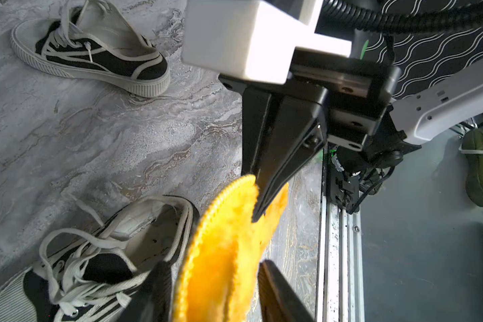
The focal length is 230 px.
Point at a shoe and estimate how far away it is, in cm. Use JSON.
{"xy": [86, 45], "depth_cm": 31.1}
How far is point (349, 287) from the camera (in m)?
0.383
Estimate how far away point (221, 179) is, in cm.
39.0
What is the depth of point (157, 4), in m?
0.514
